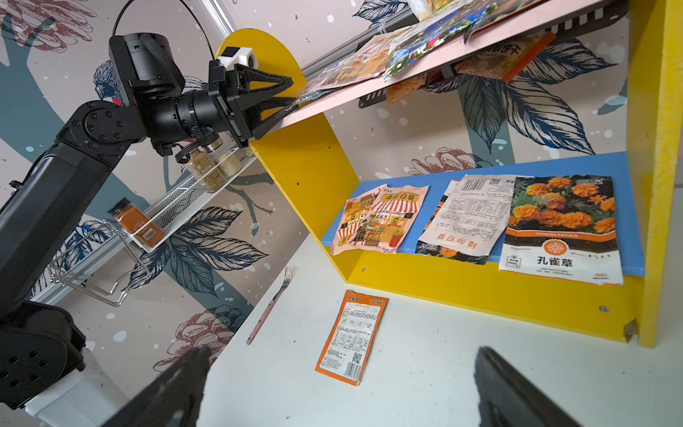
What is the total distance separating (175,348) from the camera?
71.7cm

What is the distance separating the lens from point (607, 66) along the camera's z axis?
1.516ft

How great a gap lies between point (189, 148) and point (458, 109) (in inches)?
22.43

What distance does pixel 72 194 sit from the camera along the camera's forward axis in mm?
297

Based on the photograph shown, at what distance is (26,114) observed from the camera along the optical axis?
52.2 cm

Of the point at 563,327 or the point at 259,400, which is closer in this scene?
the point at 563,327

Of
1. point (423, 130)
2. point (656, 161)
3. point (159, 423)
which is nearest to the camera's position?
point (159, 423)

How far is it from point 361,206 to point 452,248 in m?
0.251

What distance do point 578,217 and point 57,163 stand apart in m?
0.615

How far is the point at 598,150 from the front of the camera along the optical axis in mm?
543

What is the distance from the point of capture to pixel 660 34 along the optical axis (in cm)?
18.7

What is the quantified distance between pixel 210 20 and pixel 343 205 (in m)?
0.626

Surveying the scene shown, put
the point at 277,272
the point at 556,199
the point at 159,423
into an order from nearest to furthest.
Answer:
1. the point at 159,423
2. the point at 556,199
3. the point at 277,272

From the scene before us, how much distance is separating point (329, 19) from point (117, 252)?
0.714 m

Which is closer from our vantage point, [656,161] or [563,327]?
[656,161]

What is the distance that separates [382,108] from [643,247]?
0.573 m

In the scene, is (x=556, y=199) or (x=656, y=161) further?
(x=556, y=199)

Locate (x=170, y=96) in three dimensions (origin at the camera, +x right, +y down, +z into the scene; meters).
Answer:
(-0.234, -0.150, 0.364)

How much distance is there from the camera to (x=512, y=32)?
20.8cm

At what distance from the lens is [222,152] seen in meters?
0.688

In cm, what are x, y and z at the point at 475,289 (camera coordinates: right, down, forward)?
(24.5, 12.8, 50.5)

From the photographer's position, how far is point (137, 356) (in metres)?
0.659

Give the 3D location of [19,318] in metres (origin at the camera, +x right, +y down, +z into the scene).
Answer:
(-0.351, 0.107, 0.295)
